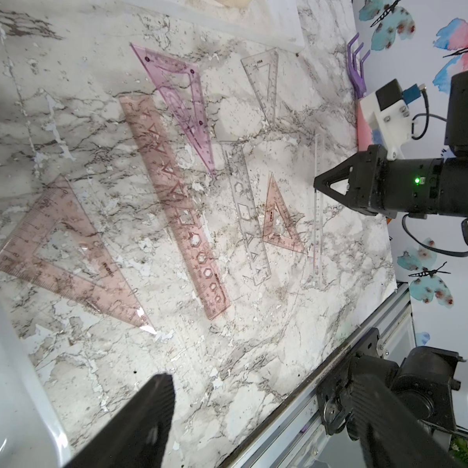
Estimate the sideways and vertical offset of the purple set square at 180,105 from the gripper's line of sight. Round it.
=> Left: 3 inches and up: 3 inches.
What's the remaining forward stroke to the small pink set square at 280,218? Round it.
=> 10 inches.
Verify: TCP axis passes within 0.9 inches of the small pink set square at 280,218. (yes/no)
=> No.
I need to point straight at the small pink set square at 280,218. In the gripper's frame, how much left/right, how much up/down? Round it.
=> Right: 1 inch and down: 2 inches.
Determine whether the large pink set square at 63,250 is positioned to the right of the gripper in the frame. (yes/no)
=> No.
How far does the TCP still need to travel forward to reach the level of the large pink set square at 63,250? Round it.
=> 4 inches.
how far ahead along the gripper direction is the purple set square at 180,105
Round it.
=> 9 inches.
